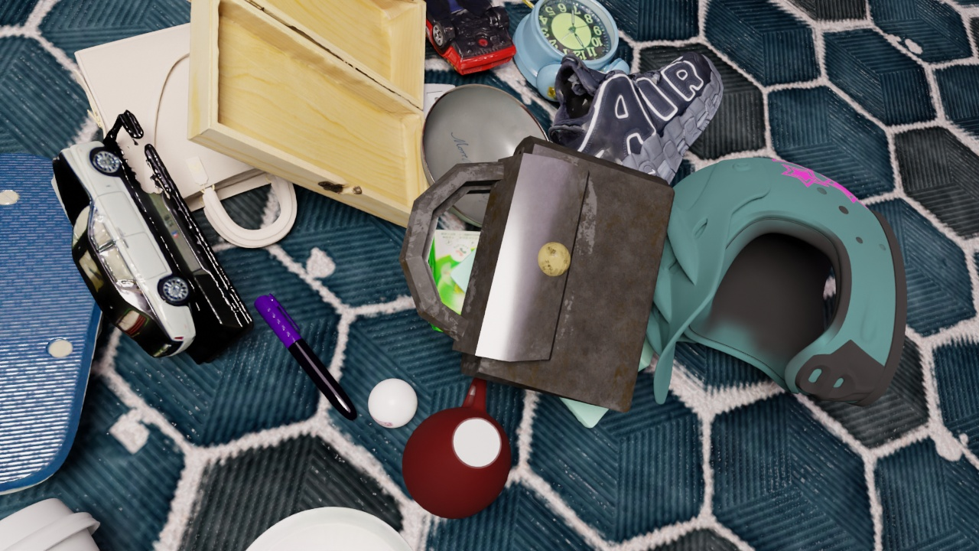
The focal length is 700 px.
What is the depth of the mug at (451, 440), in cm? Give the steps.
Endpoints: (473, 379), (472, 515)
Actual size: about 10.7 cm
Size in the image = sqrt((473 - 472)^2 + (515 - 379)^2) = 136 px
Depth = focal length * actual size / size in the image = 700 * 10.7 / 136 = 55.1 cm
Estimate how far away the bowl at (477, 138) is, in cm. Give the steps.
Endpoints: (528, 109), (452, 211)
Actual size: about 12.3 cm
Size in the image = sqrt((528 - 452)^2 + (211 - 109)^2) = 127 px
Depth = focal length * actual size / size in the image = 700 * 12.3 / 127 = 67.8 cm
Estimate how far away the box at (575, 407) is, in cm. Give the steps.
Endpoints: (466, 256), (608, 410)
Actual size: about 18.8 cm
Size in the image = sqrt((608 - 466)^2 + (410 - 256)^2) = 209 px
Depth = focal length * actual size / size in the image = 700 * 18.8 / 209 = 63.0 cm
